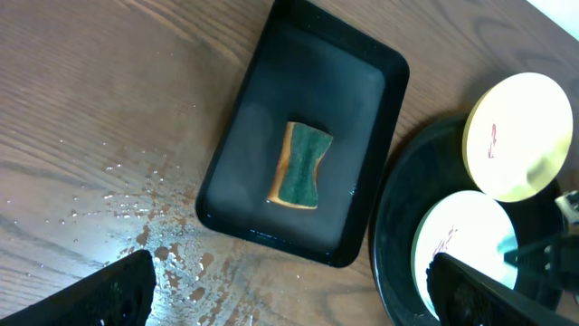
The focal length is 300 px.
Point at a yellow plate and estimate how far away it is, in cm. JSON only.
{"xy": [517, 135], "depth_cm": 43.8}
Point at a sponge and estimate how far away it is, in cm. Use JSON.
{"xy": [306, 140], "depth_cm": 32.7}
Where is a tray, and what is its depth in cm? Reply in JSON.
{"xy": [327, 80], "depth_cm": 37.3}
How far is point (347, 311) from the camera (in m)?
0.366
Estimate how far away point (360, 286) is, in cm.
37.3
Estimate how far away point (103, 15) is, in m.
0.301
